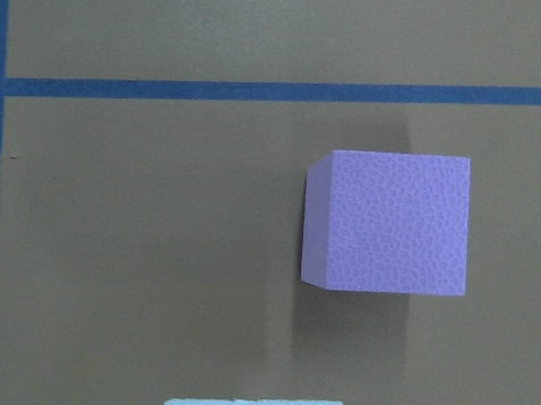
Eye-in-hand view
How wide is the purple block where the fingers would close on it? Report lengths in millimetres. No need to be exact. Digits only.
75
